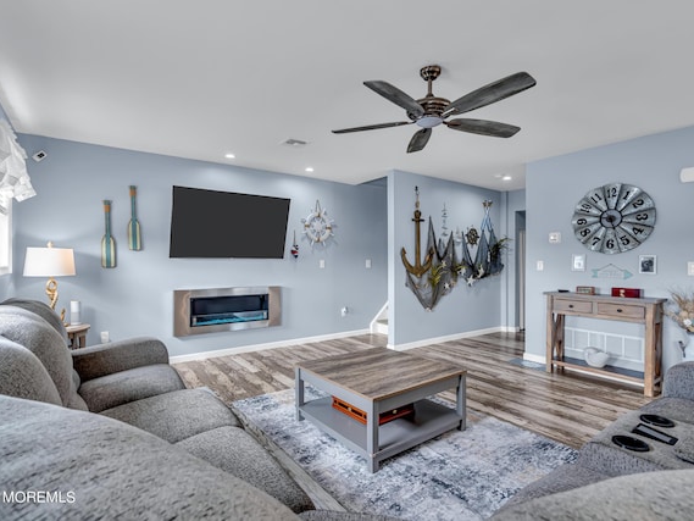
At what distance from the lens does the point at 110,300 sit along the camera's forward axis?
4.01 metres

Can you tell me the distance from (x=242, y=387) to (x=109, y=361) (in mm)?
1432

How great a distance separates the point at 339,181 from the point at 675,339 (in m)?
4.25

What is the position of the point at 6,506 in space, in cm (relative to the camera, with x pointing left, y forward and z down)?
(28, 31, 20)

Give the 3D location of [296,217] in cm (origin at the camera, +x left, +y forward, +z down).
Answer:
(70, 530, -60)

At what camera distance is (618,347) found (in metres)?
3.93

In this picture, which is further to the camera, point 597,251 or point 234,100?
point 597,251

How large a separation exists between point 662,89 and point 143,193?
4.79 m

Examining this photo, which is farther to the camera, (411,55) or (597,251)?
(597,251)

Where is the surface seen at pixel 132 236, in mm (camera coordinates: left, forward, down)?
(2362, 4129, -268)

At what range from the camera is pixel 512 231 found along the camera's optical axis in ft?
20.8

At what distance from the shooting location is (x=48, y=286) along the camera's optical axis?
3584 millimetres

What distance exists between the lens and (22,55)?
222cm

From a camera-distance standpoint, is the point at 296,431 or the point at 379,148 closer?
the point at 296,431

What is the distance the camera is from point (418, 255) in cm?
521

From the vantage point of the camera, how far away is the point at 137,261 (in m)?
4.18

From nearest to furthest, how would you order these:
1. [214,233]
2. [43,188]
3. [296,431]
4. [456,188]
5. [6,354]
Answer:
1. [6,354]
2. [296,431]
3. [43,188]
4. [214,233]
5. [456,188]

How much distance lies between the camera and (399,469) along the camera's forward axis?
2135 millimetres

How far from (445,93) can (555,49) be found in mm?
730

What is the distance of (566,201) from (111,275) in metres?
5.07

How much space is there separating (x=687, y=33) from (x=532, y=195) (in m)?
2.60

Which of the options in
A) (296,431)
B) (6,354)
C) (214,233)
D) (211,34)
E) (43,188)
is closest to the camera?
(6,354)

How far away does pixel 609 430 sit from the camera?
1.62m
